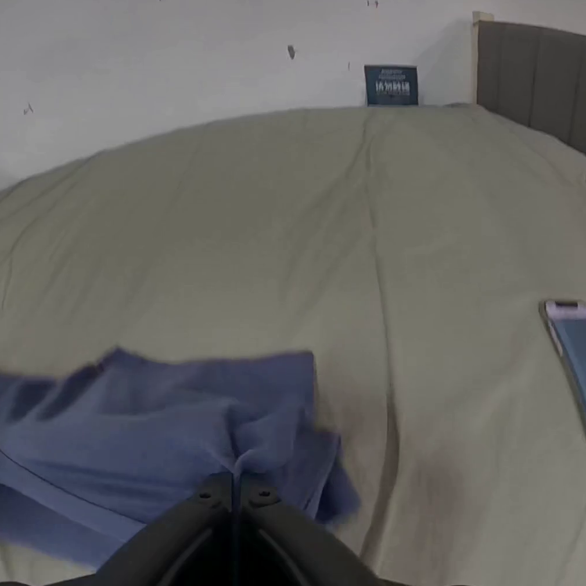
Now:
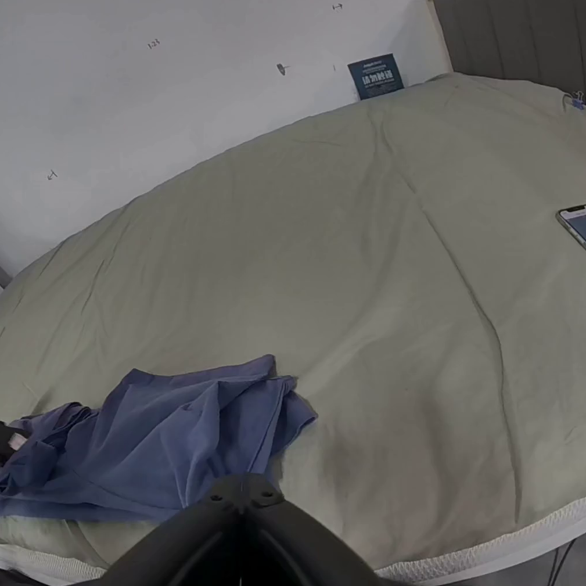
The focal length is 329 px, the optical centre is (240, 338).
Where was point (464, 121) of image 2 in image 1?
[466, 157]
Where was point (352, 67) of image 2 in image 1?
[368, 68]
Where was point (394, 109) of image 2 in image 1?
[395, 124]
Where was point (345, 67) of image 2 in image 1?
[360, 67]
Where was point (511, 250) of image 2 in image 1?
[467, 336]
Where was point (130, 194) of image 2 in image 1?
[101, 146]
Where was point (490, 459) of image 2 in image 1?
out of view
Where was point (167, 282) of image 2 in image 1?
[75, 261]
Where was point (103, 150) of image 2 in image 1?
[84, 94]
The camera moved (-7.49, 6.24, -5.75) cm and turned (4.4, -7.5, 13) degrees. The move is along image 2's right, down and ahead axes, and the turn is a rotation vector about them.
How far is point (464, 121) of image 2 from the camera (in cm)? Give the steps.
In image 1: (466, 157)
Lens distortion: too large to triangulate
Estimated depth ≈ 45.2 cm
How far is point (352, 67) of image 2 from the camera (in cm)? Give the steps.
In image 1: (368, 68)
Lens distortion: too large to triangulate
Estimated depth ≈ 83.6 cm
